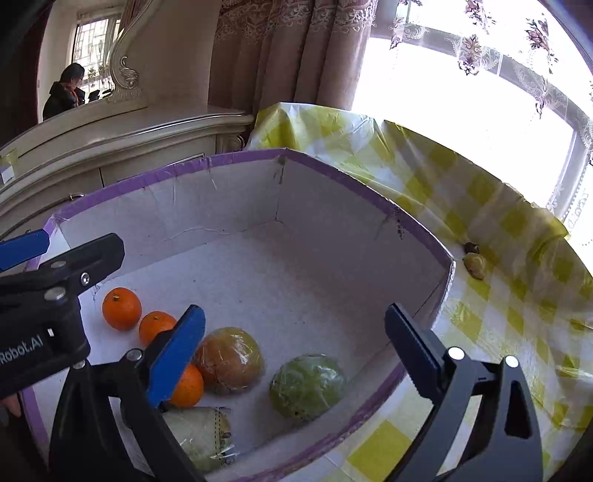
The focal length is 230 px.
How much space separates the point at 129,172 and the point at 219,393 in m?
0.43

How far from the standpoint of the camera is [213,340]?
0.17 m

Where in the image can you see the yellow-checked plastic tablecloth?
(519, 319)

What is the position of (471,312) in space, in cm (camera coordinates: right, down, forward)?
(27.4, 10.6, 26.6)

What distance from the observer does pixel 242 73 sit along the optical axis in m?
0.53

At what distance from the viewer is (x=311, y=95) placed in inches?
16.56

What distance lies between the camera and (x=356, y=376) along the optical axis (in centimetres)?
18.7

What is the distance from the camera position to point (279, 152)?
27.6 cm

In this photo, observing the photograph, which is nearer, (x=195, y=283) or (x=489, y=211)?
(x=195, y=283)

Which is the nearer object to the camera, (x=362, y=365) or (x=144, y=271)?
(x=362, y=365)

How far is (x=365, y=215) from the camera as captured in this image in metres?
0.23

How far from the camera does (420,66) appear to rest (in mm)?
377

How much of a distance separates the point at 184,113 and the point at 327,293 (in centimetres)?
52.6

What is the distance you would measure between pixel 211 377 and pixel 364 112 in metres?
0.58

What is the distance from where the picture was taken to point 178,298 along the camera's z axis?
226 millimetres

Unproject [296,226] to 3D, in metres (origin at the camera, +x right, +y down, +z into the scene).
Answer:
(0.002, -0.025, 0.322)

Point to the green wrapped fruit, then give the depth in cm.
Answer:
(307, 386), 14.2 cm

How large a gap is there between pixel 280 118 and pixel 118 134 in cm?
32.4

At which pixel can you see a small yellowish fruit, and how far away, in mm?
[475, 265], 329 mm
